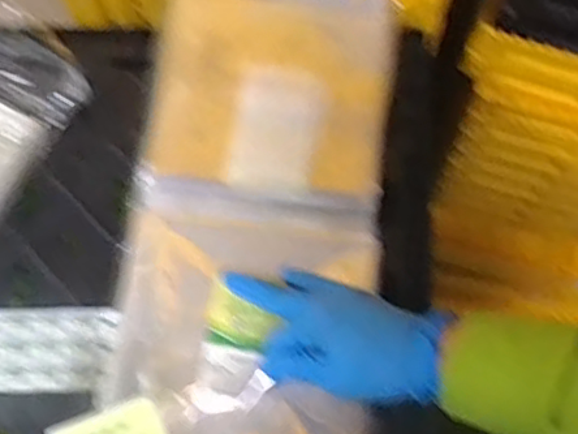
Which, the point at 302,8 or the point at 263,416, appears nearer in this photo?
the point at 263,416

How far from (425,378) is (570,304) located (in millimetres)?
623

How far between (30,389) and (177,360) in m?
0.12

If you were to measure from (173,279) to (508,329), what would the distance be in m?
0.26

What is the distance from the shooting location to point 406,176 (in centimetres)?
61.9

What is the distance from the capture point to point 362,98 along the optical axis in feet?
2.02

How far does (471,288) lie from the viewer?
1.08 m

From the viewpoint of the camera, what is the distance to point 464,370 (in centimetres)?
46.5

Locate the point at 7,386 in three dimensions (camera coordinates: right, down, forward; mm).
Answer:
(-223, 134, 562)

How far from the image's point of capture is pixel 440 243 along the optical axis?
1.02 meters

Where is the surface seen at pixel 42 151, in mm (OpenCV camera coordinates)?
(-207, -53, 609)

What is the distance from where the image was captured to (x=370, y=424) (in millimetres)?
558

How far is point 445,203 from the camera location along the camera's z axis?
3.127ft

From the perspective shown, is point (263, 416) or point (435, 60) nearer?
point (263, 416)

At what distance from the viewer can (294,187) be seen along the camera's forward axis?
587 millimetres

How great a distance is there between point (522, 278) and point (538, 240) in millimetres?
87

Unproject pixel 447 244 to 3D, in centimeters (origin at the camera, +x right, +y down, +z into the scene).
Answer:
(21.7, 4.0, 102.5)

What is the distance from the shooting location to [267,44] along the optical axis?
2.088ft

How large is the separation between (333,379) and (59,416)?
0.22 m

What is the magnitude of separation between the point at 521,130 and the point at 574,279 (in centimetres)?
33.1
